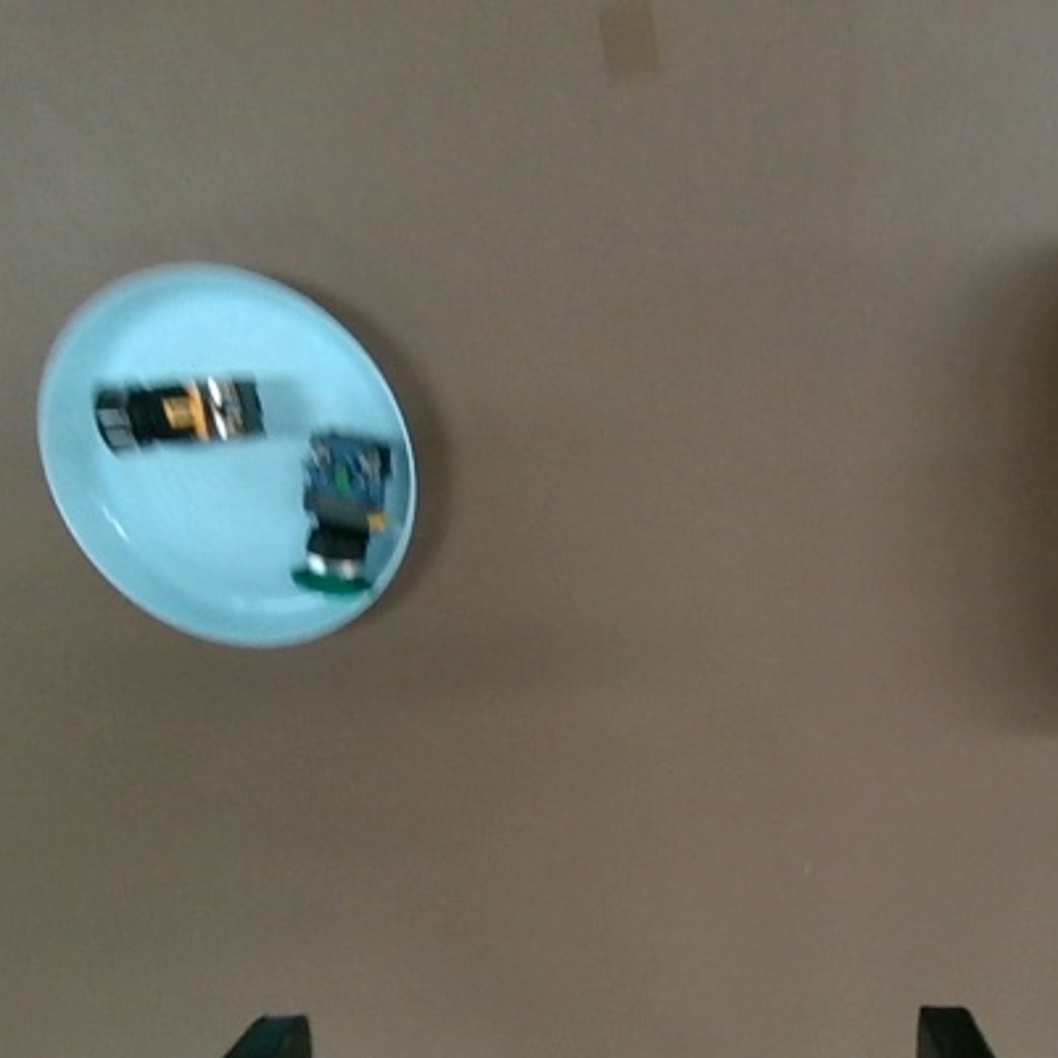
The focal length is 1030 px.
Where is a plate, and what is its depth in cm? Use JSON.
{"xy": [201, 560], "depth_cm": 53.4}
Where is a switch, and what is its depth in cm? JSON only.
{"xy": [183, 410], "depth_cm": 46.9}
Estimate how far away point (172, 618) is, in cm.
52.9
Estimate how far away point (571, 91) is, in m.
0.449
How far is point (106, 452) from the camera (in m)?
0.511
